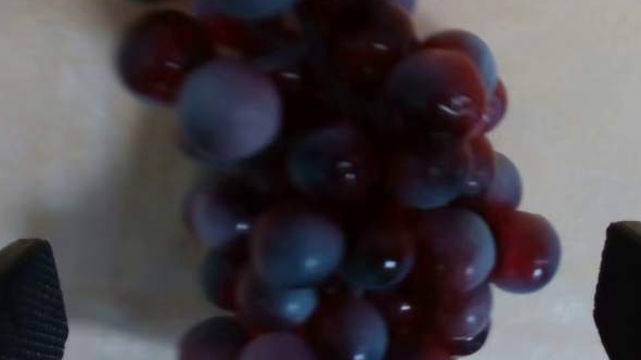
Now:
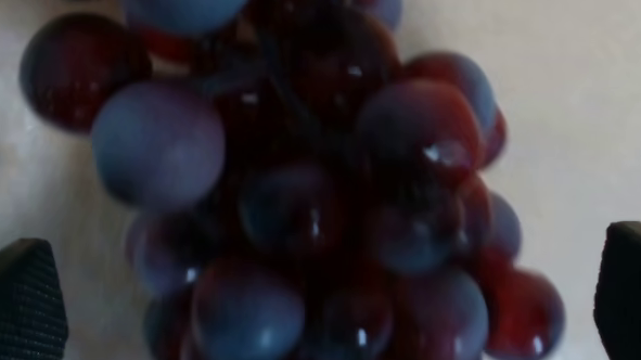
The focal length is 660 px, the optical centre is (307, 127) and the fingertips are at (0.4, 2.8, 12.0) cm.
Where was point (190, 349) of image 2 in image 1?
[247, 283]
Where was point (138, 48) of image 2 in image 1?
[207, 36]
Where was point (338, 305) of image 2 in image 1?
[370, 239]
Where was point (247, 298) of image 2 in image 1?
[297, 231]
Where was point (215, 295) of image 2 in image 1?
[270, 231]
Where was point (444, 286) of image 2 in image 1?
[457, 222]
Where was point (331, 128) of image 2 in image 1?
[360, 96]
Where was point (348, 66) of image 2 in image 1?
[375, 43]
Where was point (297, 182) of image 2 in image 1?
[336, 138]
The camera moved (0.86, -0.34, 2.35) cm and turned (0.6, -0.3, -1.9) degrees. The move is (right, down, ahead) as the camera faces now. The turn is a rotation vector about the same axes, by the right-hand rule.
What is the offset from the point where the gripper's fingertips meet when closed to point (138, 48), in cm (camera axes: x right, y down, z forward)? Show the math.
In image 1: (207, 36)
Lens distortion: small
With the camera's turn undone = (207, 36) rotated by (-0.6, 0.3, 1.9) degrees = (214, 40)
Parallax in x = 214 - 138 = 76 px
Pixels from centre = 214 - 307 = -93 px
Depth = (focal length * move right - pixels from centre * move ahead) / parallax = (660 * 0.86 - (-93) * 2.35) / 76 = (567.6 - (-218.55)) / 76 = 786.15 / 76 = 10.3 cm
Right of the camera = (x - centre x) * depth / focal length = (138 - 307) * 10.3 / 660 = -2.6 cm
Down from the camera = (y - centre y) * depth / focal length = (48 - 127) * 10.3 / 660 = -1.2 cm
From the fingertips = (right, down, depth) - fingertips = (-2.6, -1.2, 10.3) - (0.4, 2.8, 12.0) = (-3.0, -4.0, -1.7) cm
Between the fingers? no
